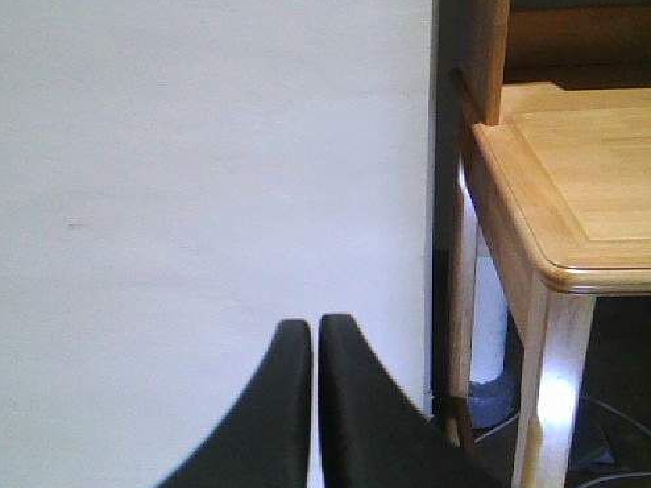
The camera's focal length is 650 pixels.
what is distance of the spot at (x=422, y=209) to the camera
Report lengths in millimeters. 808 mm
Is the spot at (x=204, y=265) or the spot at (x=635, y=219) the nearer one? the spot at (x=635, y=219)
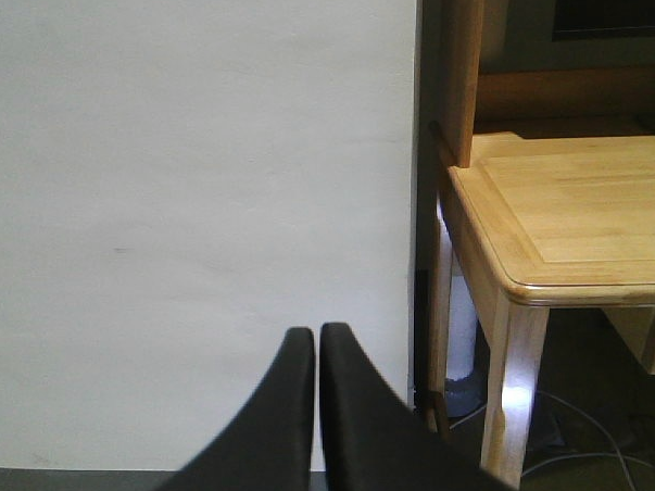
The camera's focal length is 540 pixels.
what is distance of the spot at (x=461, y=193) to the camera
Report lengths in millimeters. 698 mm
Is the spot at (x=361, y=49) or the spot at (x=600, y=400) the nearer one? the spot at (x=361, y=49)
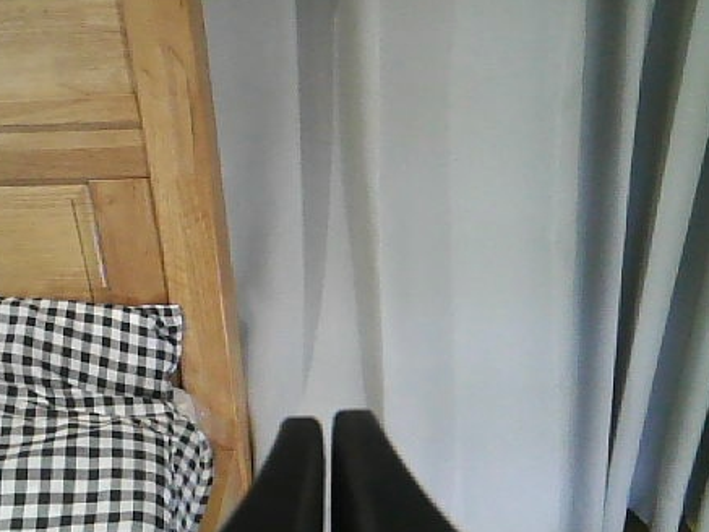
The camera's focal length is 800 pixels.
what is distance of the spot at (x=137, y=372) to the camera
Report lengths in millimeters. 854 mm
